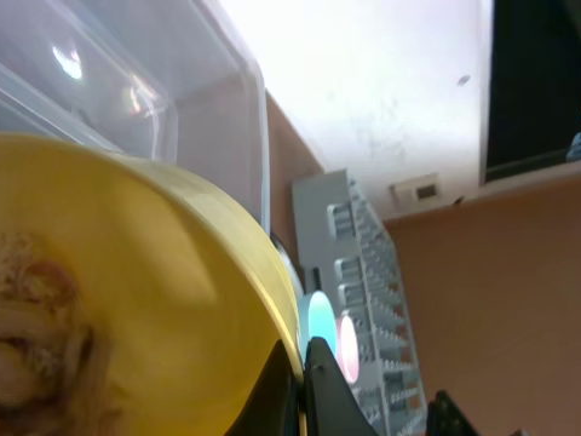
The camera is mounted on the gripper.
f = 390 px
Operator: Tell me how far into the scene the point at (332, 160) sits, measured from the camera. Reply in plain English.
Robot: 0.932 m, roughly.
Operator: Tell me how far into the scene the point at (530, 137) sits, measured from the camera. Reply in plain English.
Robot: 0.933 m, roughly.
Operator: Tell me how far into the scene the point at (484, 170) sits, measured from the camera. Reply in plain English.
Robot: 1.038 m, roughly.
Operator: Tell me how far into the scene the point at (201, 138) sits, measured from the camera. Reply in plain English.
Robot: 0.358 m, roughly.
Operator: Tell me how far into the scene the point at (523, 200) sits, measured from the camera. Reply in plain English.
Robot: 1.102 m, roughly.
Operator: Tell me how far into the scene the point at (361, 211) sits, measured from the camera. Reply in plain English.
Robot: 0.806 m, roughly.
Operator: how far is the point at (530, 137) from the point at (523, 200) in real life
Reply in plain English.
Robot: Roughly 0.239 m.
